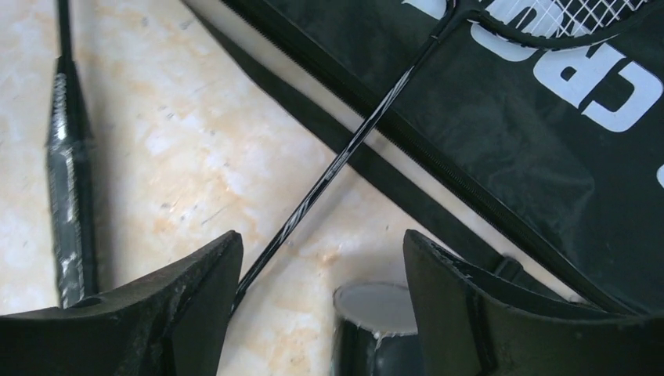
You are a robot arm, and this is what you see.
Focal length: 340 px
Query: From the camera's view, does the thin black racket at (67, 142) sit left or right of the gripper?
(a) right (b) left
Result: (b) left
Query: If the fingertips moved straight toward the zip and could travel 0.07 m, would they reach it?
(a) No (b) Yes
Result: (a) No
